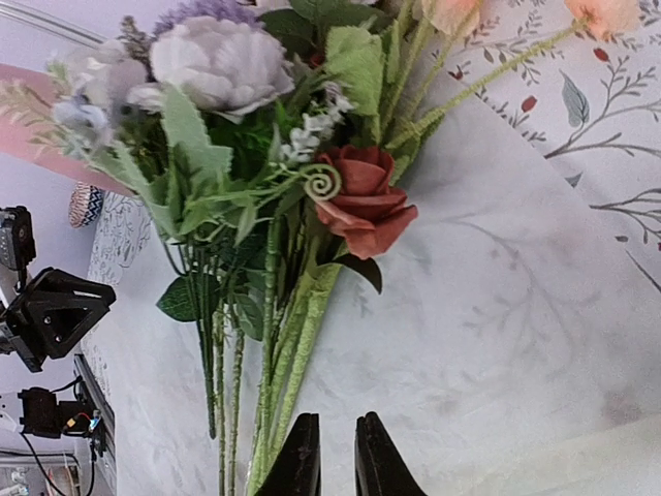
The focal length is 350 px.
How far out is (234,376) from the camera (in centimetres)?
21.9

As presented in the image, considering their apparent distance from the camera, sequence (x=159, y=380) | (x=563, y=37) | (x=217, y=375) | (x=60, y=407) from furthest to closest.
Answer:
(x=60, y=407) → (x=159, y=380) → (x=217, y=375) → (x=563, y=37)

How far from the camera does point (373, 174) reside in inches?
5.29

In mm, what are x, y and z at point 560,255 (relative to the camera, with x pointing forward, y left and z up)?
(127, -96, -4)

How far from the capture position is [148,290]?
0.379 metres

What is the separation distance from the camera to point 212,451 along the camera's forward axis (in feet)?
0.822

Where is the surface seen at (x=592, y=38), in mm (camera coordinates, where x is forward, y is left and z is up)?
(123, -132, 105)

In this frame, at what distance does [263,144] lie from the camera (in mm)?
132

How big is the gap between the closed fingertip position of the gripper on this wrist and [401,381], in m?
0.078

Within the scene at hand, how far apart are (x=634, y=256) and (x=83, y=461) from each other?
0.988m

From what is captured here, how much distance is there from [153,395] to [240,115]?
0.348m

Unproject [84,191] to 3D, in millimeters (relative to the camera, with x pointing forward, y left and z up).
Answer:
(617, 529, 115)

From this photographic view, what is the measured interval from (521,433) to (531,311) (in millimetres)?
53

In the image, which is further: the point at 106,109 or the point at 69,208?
the point at 69,208

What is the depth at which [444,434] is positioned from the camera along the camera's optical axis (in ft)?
0.467

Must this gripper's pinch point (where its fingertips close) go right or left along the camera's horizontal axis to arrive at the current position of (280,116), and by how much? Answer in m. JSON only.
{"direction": "left", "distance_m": 0.021}

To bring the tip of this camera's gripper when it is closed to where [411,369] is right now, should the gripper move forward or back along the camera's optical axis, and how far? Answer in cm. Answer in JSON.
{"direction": "forward", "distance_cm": 6.8}

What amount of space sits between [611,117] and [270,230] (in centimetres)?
18.9

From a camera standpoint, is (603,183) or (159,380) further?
(159,380)

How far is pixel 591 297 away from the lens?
4.53 inches

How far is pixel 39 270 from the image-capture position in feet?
1.950

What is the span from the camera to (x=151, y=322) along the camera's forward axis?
0.361 metres

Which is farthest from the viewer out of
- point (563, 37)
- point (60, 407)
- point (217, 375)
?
point (60, 407)

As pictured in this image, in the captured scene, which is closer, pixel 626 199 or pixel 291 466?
pixel 291 466

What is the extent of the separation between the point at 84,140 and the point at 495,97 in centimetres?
19.9

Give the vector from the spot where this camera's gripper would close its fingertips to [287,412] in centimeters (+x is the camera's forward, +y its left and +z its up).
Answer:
(10.5, 2.9, -5.0)

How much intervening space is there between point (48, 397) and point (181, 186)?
62.5 centimetres
